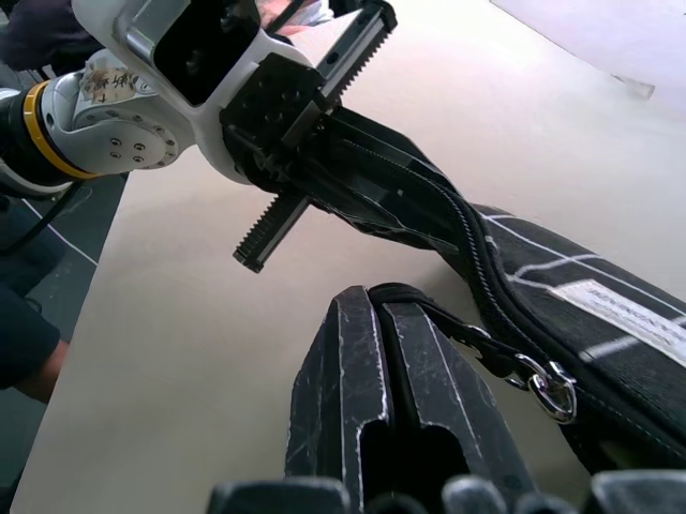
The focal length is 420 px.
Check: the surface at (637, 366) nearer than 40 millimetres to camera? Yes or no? No
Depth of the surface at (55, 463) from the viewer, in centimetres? Around 20.8 centimetres
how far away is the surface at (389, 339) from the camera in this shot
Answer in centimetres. Around 7.3 centimetres
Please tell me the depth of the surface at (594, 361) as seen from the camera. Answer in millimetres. Around 84 millimetres
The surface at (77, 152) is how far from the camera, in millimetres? Around 229 millimetres
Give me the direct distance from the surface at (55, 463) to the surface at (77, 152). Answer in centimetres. Around 16.1 centimetres
